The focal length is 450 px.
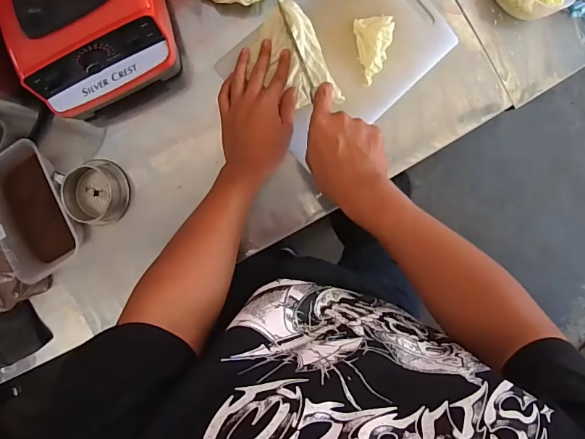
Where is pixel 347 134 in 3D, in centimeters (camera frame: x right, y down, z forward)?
(6.1, -9.4, 48.3)

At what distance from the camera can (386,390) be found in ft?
0.949

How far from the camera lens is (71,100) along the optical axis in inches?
19.40

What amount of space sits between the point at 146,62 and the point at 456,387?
47.8 centimetres

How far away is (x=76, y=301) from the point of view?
605 mm

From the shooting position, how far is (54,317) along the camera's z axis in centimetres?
61.0

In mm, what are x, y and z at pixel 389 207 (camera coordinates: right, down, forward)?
(99, -12, 446)

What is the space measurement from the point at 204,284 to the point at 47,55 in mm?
306

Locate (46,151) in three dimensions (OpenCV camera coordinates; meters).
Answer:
(-0.370, -0.089, 0.589)

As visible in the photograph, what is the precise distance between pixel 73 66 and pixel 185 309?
295 mm

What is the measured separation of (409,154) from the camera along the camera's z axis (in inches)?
26.65

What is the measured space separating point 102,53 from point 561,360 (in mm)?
562

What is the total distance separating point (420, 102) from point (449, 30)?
0.407ft

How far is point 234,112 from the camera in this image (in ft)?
1.844

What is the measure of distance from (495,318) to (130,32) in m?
0.478

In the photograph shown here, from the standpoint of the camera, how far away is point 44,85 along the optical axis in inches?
17.49

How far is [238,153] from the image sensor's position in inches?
21.69

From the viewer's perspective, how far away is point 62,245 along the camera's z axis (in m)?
0.530
